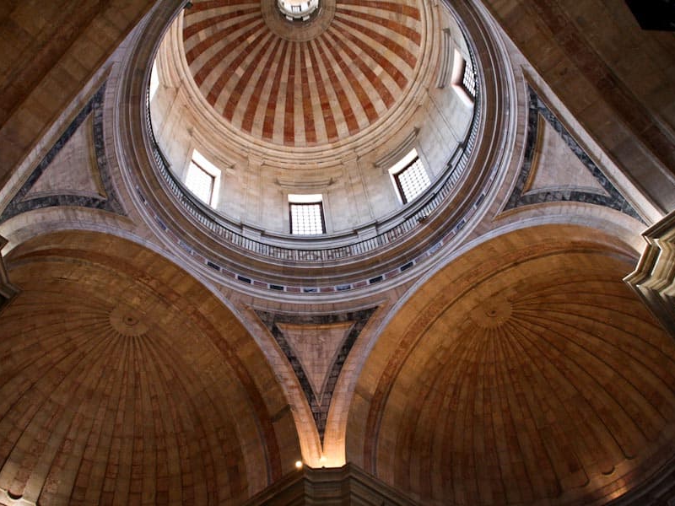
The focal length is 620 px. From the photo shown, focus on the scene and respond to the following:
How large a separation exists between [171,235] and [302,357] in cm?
395

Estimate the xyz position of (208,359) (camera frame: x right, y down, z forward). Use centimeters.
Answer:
(-291, 241, 1410)

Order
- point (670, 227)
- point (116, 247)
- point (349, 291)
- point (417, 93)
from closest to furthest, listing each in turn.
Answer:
point (670, 227) → point (116, 247) → point (349, 291) → point (417, 93)

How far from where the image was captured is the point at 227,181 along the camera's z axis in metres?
18.2

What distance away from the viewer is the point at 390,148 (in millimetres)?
19190

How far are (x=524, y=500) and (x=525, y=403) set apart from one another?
2.15 metres

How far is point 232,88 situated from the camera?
20589 mm

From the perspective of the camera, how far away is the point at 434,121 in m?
18.0

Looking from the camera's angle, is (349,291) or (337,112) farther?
(337,112)

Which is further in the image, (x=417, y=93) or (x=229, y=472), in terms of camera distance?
(x=417, y=93)

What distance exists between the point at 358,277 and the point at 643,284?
726 cm

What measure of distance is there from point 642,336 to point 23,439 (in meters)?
13.5

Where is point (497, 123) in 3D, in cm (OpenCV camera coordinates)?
(335, -272, 1307)

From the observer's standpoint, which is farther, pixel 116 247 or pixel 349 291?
pixel 349 291

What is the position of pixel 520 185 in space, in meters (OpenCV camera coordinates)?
(3.67, -1.36, 12.51)

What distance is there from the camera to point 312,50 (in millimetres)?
21733

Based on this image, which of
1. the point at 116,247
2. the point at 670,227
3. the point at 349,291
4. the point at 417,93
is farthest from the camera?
the point at 417,93

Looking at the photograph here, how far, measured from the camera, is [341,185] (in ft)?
62.8

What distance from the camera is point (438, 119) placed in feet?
58.2

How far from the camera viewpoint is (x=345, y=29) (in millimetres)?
21500

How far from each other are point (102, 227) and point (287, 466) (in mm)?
6076

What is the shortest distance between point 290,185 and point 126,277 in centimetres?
720

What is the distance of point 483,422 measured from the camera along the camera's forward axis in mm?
14864
